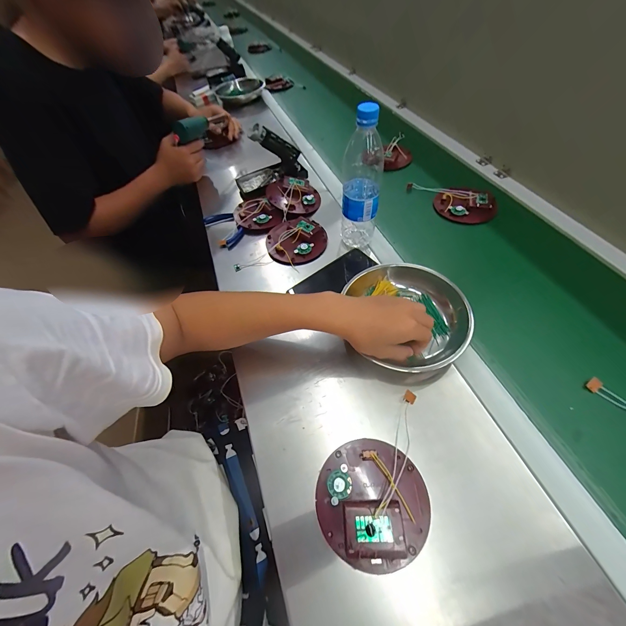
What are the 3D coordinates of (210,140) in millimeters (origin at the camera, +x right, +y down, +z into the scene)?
(-318, -533, 872)

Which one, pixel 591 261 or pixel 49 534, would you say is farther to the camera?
pixel 591 261

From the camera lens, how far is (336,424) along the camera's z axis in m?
0.368

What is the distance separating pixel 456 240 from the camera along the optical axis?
22.89 inches

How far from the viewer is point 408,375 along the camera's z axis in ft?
1.470

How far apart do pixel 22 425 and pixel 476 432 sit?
1.382 feet

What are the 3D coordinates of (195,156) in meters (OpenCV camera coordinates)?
(-0.305, -0.405, 0.728)

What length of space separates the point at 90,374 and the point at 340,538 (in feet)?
0.948

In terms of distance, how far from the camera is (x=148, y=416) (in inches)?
40.04

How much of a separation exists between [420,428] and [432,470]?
0.046m

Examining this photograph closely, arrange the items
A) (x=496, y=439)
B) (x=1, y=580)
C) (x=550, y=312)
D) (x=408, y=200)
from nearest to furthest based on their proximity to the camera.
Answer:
1. (x=1, y=580)
2. (x=496, y=439)
3. (x=550, y=312)
4. (x=408, y=200)

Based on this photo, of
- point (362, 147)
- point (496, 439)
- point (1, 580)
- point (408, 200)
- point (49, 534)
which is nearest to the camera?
point (1, 580)

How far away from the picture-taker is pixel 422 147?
2.490 feet

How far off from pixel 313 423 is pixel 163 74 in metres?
1.837

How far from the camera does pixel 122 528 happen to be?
236mm

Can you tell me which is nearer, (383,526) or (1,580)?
(1,580)

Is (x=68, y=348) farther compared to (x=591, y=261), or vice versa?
(x=591, y=261)

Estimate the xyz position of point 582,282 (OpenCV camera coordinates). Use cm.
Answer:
(46.0, -5.2, 48.1)

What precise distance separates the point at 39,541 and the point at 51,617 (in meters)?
0.052

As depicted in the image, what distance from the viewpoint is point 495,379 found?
38.2 cm

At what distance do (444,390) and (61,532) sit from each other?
0.403m

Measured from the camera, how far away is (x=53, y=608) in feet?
0.590

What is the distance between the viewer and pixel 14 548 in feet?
0.536
